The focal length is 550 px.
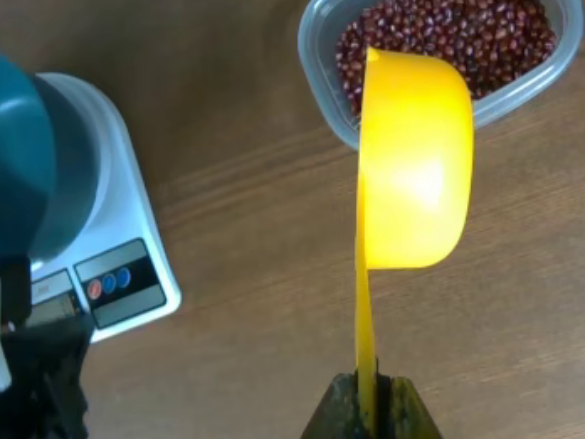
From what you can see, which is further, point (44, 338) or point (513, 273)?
point (44, 338)

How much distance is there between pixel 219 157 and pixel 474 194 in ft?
0.660

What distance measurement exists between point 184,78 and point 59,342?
0.217m

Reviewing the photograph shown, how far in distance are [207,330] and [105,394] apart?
0.109 meters

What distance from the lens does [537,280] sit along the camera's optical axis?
347mm

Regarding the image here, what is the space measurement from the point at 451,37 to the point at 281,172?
0.161 meters

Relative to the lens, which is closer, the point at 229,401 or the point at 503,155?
the point at 503,155

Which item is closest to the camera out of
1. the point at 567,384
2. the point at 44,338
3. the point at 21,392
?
the point at 567,384

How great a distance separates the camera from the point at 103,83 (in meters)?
0.489

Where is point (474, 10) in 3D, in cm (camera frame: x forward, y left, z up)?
(32.6, -11.4, 13.2)

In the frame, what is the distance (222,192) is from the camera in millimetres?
442

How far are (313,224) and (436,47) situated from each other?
0.155m

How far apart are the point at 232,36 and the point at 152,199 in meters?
0.147

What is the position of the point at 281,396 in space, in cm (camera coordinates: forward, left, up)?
(41.8, 0.7, -13.2)

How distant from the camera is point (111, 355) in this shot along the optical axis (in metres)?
0.477

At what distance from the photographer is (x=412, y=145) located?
4.78 inches

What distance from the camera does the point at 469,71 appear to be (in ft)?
1.076

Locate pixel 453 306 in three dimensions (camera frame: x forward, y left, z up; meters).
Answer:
(0.369, -0.112, -0.061)

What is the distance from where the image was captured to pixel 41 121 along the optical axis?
46.0 centimetres

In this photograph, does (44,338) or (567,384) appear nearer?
(567,384)

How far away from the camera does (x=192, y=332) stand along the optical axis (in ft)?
1.472

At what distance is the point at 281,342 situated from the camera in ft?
1.375

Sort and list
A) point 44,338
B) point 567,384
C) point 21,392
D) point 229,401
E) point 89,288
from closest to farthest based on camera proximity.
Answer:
point 567,384 → point 21,392 → point 44,338 → point 229,401 → point 89,288
